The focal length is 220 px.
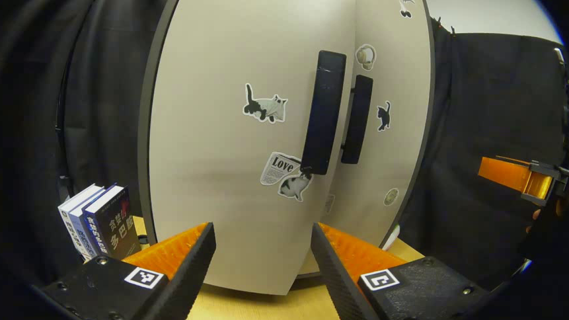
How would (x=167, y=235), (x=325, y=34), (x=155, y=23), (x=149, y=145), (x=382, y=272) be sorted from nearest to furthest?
(x=382, y=272), (x=325, y=34), (x=149, y=145), (x=167, y=235), (x=155, y=23)

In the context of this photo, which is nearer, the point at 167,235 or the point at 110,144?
the point at 167,235

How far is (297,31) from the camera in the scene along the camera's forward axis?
0.679 ft

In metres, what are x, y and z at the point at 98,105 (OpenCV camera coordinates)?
(-0.554, -0.166, 0.431)

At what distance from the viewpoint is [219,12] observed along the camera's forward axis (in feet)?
0.631

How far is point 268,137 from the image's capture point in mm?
248

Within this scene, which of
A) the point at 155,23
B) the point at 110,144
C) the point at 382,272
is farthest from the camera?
the point at 110,144

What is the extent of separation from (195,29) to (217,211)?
11.00 inches

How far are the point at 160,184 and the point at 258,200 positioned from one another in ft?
0.464

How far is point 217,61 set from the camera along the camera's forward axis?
215 mm

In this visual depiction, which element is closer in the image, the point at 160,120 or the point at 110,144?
the point at 160,120

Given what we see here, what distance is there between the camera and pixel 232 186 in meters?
0.266

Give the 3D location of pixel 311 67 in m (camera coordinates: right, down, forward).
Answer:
(0.034, -0.121, 0.223)

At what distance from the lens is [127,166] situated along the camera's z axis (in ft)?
1.779

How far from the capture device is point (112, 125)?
18.84 inches

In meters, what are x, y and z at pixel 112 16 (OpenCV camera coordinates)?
(-0.535, -0.491, 0.338)

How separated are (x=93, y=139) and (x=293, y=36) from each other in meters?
0.652

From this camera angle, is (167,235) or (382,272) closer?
(382,272)

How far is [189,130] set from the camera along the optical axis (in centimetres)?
24.0

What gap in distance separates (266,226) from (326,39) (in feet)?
0.958

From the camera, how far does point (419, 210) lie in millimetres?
937

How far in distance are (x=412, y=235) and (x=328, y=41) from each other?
119.1cm

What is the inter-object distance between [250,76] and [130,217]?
53.5cm
